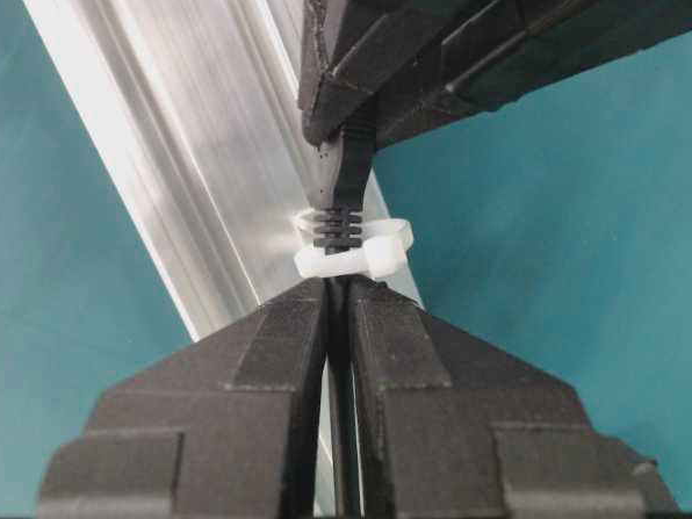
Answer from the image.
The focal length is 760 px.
<question>What is the direct line distance between the surface at x=243, y=7 and the surface at x=163, y=226?
[A] 5.7 cm [B] 12.9 cm [C] 8.6 cm</question>
<answer>A</answer>
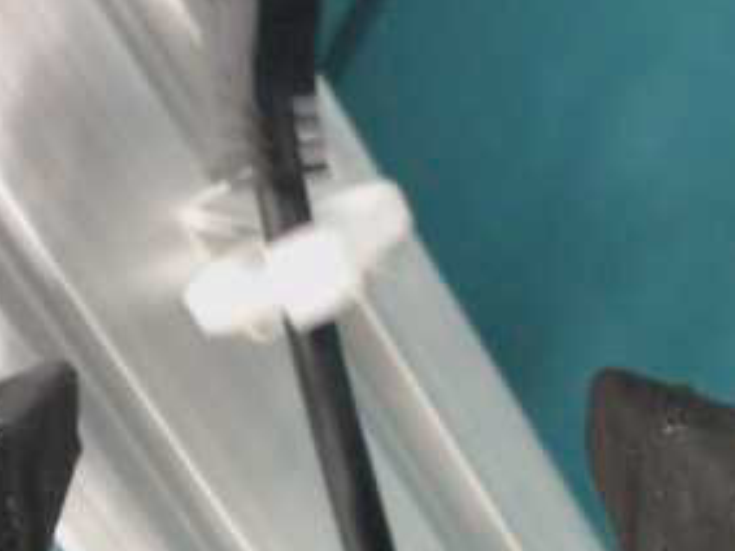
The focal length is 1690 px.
<question>What is the direct line distance between the surface at x=471, y=149 and the surface at x=74, y=14?
[A] 3.7 cm [B] 1.1 cm [C] 2.0 cm [D] 6.9 cm</question>
<answer>D</answer>
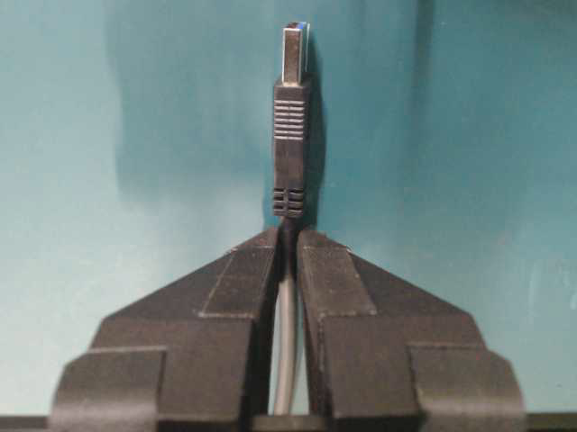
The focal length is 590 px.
<question>What is the direct line distance between the surface at x=572, y=250 and the surface at x=414, y=327?
[A] 6.0 cm [B] 10.6 cm</question>
<answer>B</answer>
